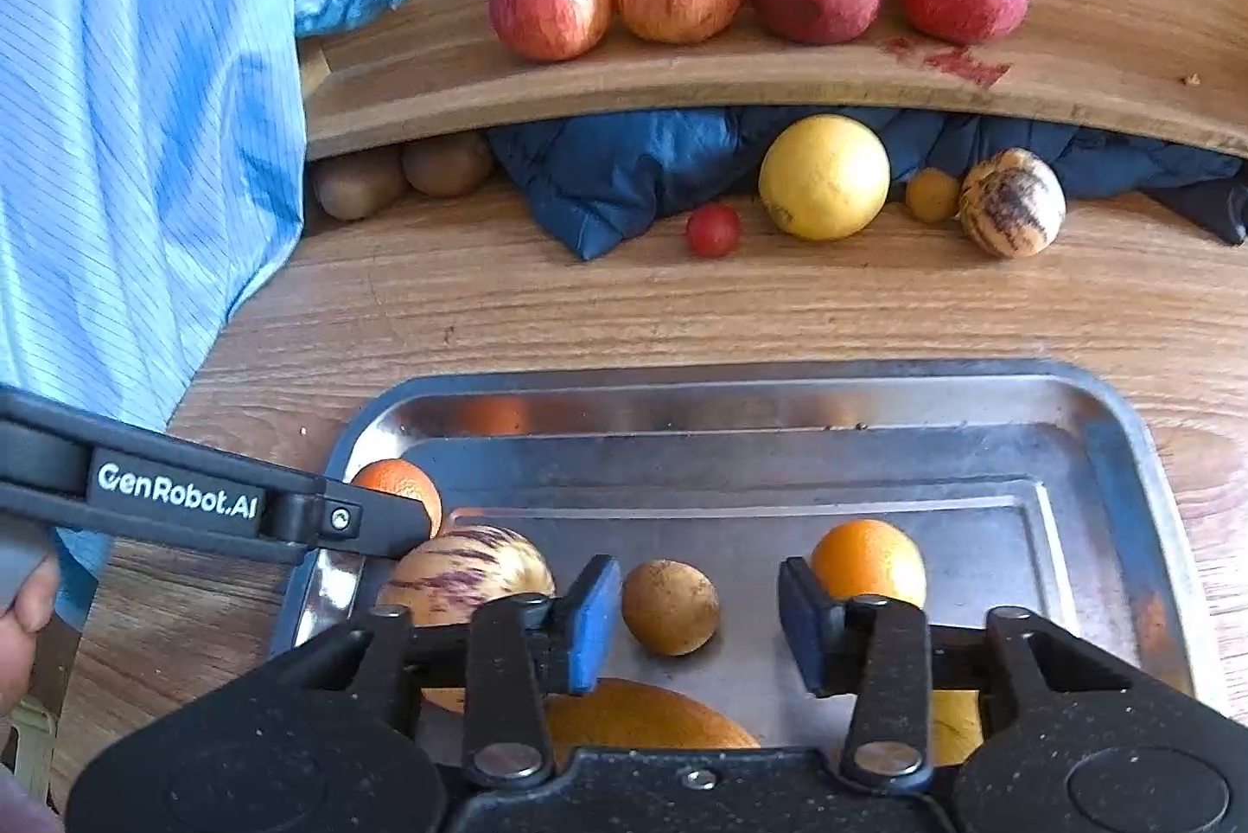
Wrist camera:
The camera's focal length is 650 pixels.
[request] A rangefinder aimed at the striped fruit seen at (468, 579) accidentally measured the dark blue jacket seen at (606, 176) instead. Is the resulting reading for the striped fruit seen at (468, 579) too high or too low?
[reply] Too high
[request] Leave the leftmost of the two items and take the other. Which one gets taken, the lemon seen at (824, 178) or the dark blue jacket seen at (606, 176)?
[reply] The lemon
[request] If paper is unrolled rightward across the image from beyond both, which of the striped fruit seen at (468, 579) or the cherry tomato seen at (714, 230) vanishes under it second?
[reply] The cherry tomato
[request] Supposing the image were spun a quarter turn twice, would the cherry tomato seen at (714, 230) lie to the right or left of the striped fruit seen at (468, 579)?
[reply] Left
[request] From the camera's view, which of the two is not the rightmost: the dark blue jacket seen at (606, 176) or the lemon seen at (824, 178)?
[reply] The dark blue jacket
